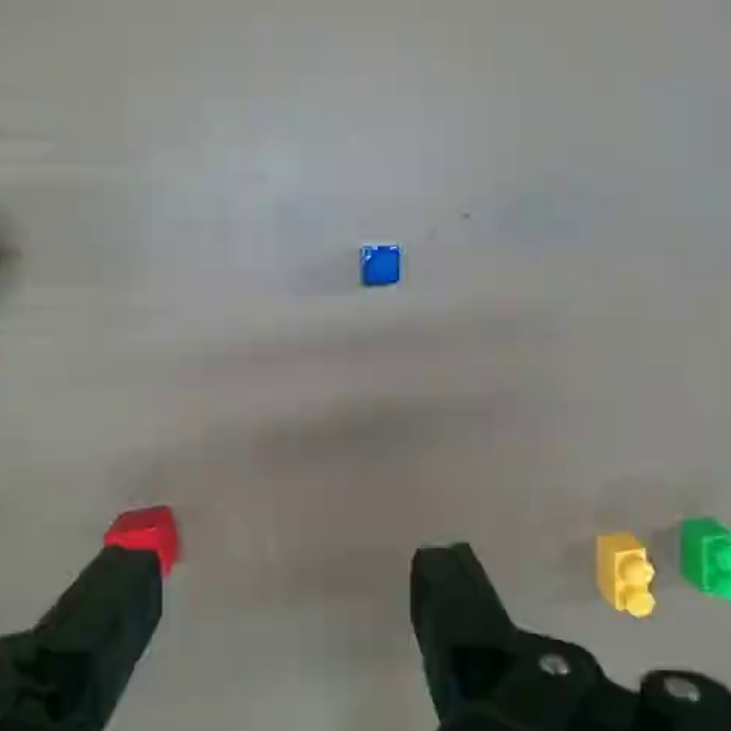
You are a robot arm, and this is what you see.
**Question:** Please tell me the depth of the blue cube at <379, 264> as seen from the camera.
Options: 49.5 centimetres | 25.9 centimetres | 94.4 centimetres | 13.6 centimetres
**Answer:** 49.5 centimetres

**Question:** Give an estimate of the distance between the red cube at <145, 533> and the blue cube at <379, 264>.
Options: 54.3 centimetres | 31.3 centimetres
**Answer:** 31.3 centimetres

**Question:** Exceeds 8 centimetres in width: the blue cube at <379, 264>?
Options: No | Yes
**Answer:** No

**Question:** what is distance of the red cube at <145, 533> to the camera
Options: 264.2 centimetres | 52.1 centimetres | 153.8 centimetres | 89.6 centimetres
**Answer:** 52.1 centimetres

